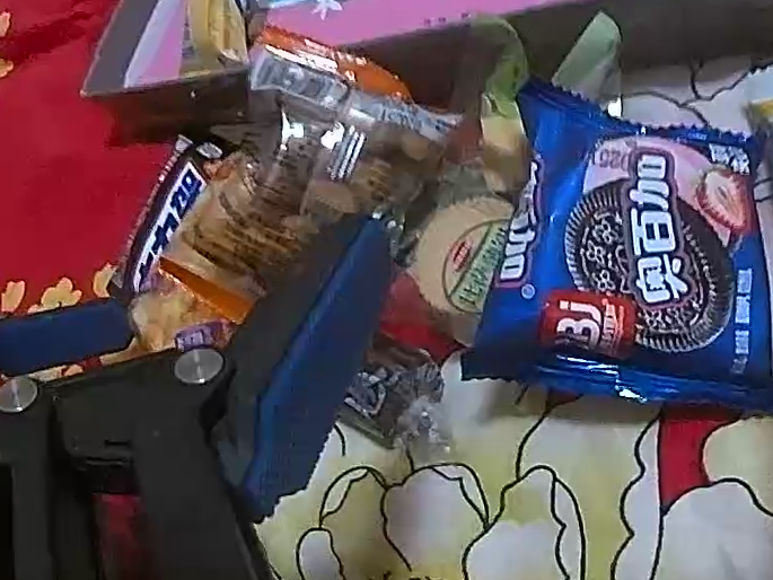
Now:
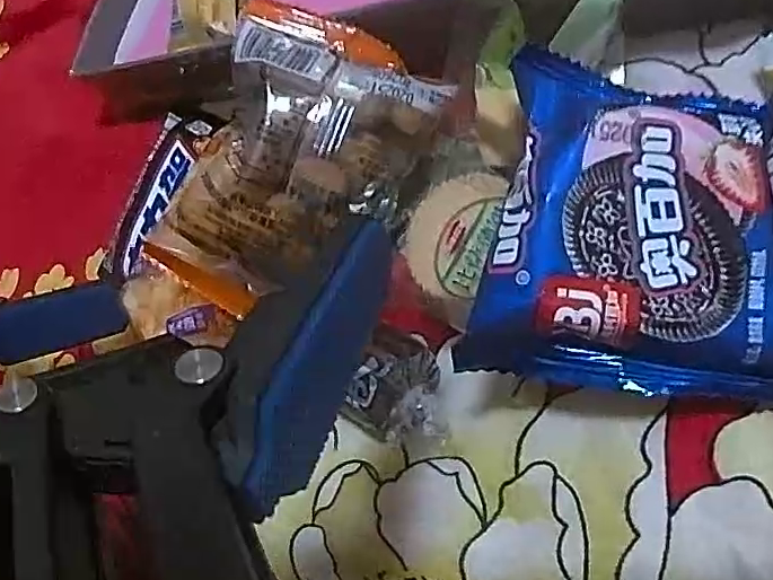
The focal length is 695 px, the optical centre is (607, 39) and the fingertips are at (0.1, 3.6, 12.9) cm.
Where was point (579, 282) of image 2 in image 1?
[580, 296]
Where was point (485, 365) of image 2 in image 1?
[491, 373]
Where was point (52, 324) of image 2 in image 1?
[59, 339]
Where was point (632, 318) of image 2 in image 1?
[628, 330]
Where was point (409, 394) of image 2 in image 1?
[415, 403]
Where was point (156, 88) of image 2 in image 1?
[166, 110]
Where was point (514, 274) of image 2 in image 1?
[519, 288]
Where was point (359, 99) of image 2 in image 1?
[370, 126]
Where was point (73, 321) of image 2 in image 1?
[81, 336]
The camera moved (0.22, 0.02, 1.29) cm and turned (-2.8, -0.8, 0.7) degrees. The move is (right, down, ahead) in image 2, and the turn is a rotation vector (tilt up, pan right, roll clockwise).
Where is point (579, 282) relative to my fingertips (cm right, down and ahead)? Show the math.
Match in image 1: (580, 296)
Lens distortion: too large to triangulate
Depth by eye ≈ 12.7 cm
Right of the camera ≈ -0.5 cm
Down from the camera ≈ 4.7 cm
Offset = (right, down, depth) - fingertips = (-0.5, 4.7, 12.7) - (0.1, 3.6, 12.9) = (-0.6, 1.1, -0.2) cm
Would closing now pinch that exact spot? yes
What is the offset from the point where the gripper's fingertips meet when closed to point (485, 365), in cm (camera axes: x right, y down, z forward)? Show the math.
Match in image 1: (491, 373)
Lens distortion: too large to triangulate
Depth by eye ≈ 12.7 cm
Right of the camera ≈ -2.4 cm
Down from the camera ≈ 6.5 cm
Offset = (right, down, depth) - fingertips = (-2.4, 6.5, 12.7) - (0.1, 3.6, 12.9) = (-2.5, 2.9, -0.2) cm
Would closing now pinch that exact spot? no
